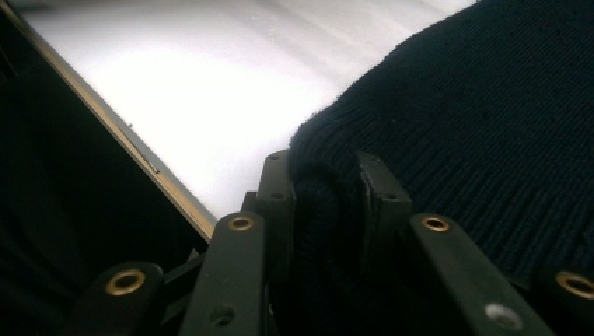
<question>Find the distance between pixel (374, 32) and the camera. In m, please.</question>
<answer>0.196 m.</answer>
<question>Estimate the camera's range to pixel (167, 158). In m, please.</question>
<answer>0.130 m.</answer>
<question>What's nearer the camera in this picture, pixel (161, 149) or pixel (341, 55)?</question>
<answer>Pixel (161, 149).</answer>
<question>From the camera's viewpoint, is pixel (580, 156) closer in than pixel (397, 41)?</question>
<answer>Yep.</answer>
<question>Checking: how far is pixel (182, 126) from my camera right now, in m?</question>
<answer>0.141 m.</answer>
